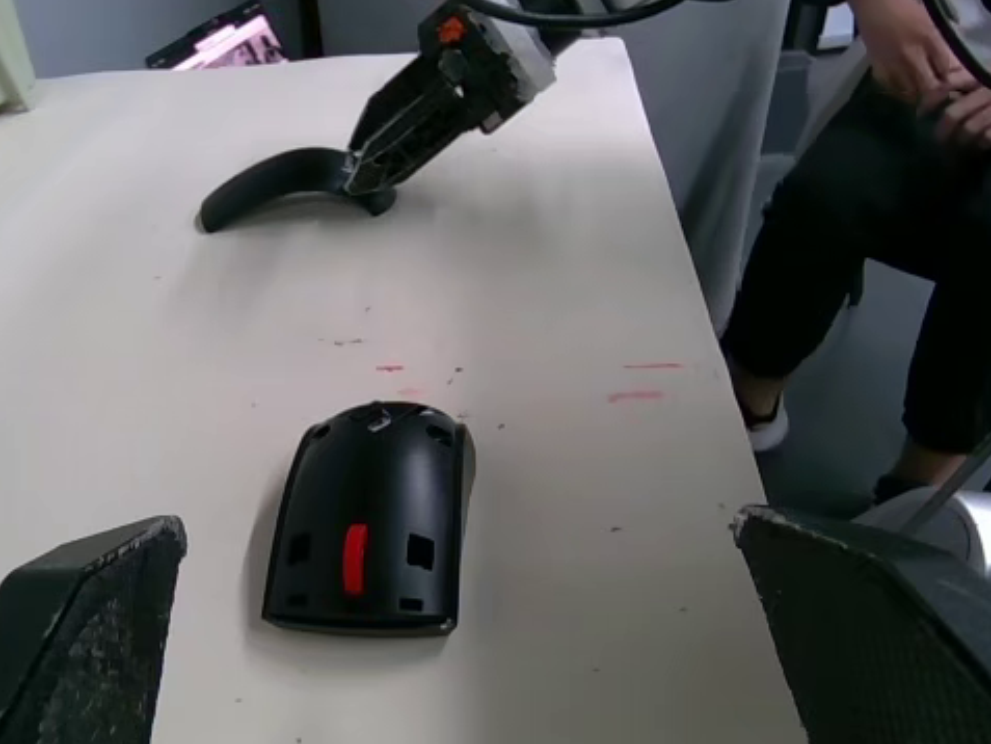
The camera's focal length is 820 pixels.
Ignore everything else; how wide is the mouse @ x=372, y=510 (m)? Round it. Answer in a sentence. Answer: The estimated width of the mouse @ x=372, y=510 is 0.06 meters.
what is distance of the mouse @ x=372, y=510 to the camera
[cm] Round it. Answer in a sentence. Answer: Along the camera's viewing axis, the mouse @ x=372, y=510 is 24 centimeters out.
